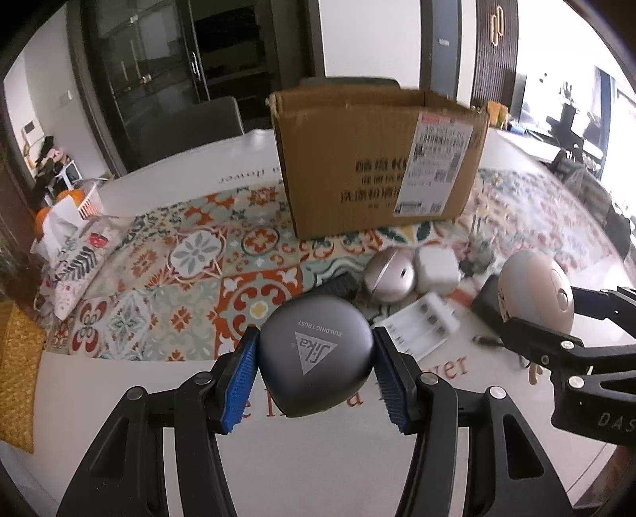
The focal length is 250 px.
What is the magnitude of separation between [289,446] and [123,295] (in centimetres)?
29.1

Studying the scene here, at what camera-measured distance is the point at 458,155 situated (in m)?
0.217

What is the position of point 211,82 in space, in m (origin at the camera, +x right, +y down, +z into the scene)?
(-1.356, -2.449, 2.268)

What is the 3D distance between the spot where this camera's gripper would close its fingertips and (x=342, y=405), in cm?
9.3

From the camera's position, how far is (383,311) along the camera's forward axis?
229 millimetres

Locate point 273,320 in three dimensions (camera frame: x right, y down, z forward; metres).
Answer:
(-0.019, 0.023, 0.109)

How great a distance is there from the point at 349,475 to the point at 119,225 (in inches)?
18.97

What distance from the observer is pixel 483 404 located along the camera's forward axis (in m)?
0.060

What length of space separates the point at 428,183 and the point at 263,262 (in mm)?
213

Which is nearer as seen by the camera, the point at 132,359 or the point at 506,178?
the point at 132,359

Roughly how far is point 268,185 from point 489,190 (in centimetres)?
40.2

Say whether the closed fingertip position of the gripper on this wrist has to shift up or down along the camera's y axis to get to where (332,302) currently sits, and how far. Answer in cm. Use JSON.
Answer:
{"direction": "up", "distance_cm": 2.0}

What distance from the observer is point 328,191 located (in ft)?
0.797

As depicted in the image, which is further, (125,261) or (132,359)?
(125,261)

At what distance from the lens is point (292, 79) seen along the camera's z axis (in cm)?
123.2

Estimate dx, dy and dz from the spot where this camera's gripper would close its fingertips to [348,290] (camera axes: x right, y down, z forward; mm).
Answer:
(30, -17, 88)

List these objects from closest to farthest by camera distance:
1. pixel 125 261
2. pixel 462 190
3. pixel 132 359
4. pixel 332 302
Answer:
pixel 332 302 → pixel 132 359 → pixel 462 190 → pixel 125 261

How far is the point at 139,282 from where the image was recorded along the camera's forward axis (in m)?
0.278

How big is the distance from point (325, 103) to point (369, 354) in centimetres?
32.9

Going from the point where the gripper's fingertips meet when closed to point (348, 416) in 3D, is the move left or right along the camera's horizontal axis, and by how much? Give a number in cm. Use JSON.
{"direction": "right", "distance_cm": 2.7}

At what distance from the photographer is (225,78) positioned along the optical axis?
227.9 centimetres

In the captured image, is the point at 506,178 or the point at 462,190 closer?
the point at 462,190

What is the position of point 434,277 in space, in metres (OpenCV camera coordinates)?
(0.114, 0.007, 0.215)

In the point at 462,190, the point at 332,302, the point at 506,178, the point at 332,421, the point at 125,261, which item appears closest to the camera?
the point at 332,302

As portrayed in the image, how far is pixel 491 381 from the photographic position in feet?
0.553

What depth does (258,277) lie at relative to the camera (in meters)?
0.268

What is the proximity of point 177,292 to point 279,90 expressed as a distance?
1.622 meters
